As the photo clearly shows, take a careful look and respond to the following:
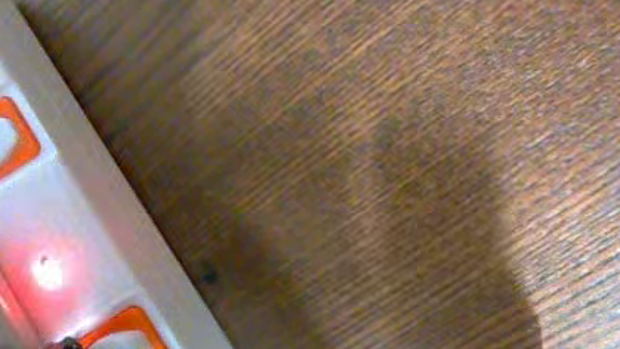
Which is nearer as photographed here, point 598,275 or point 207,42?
point 598,275

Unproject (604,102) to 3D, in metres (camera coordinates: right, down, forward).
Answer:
(0.059, -0.014, 0.095)

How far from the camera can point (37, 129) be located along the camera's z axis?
0.105m

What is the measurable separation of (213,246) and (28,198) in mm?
41

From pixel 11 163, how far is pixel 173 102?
0.038m

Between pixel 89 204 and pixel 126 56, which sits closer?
pixel 89 204

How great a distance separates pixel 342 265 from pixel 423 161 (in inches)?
1.19

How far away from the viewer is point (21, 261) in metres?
0.100

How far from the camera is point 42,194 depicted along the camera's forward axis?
0.335 feet

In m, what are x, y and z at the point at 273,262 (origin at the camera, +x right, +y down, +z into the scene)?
(-0.009, 0.021, 0.115)

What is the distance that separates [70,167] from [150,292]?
32 millimetres

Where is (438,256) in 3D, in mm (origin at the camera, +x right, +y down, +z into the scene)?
(29, 18, 106)

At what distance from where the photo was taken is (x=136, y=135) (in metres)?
0.123

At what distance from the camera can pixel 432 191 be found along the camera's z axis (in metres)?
0.106

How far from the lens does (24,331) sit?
0.305ft

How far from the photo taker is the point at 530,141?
0.326 ft

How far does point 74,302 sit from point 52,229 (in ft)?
0.052

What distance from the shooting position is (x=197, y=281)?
0.393 ft

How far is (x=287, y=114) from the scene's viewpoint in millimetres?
114

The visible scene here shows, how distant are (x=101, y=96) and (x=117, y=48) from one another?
0.013 metres
